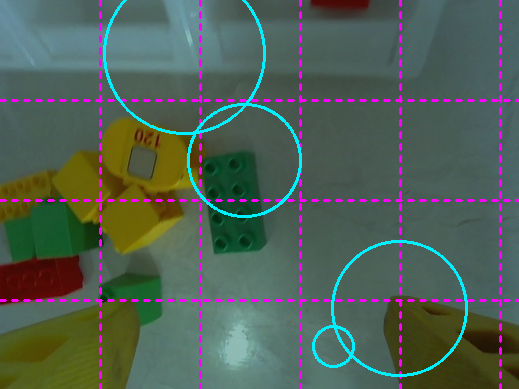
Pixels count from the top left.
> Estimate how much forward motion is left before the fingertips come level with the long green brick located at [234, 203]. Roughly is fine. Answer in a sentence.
I'd say 0.11 metres.
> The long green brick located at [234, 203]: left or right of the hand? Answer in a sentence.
It's left for the long green brick located at [234, 203].
